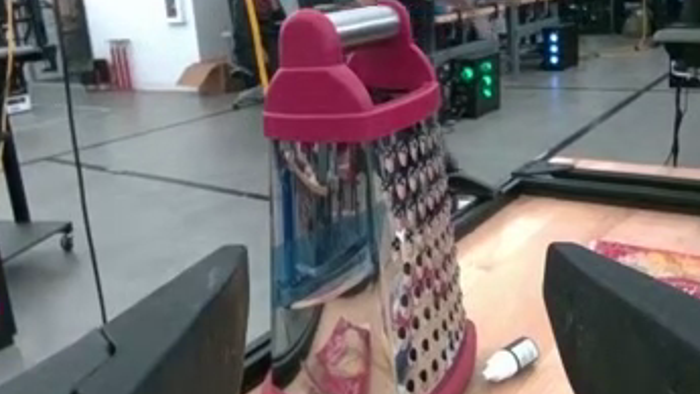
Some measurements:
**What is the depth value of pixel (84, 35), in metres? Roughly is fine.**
6.9 meters

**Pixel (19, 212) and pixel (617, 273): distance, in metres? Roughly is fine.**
3.5 meters

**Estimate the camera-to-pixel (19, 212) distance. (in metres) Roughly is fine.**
3.2 meters

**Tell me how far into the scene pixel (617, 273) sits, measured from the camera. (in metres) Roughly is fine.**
0.1 meters

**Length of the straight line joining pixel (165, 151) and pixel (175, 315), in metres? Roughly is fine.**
5.0 meters

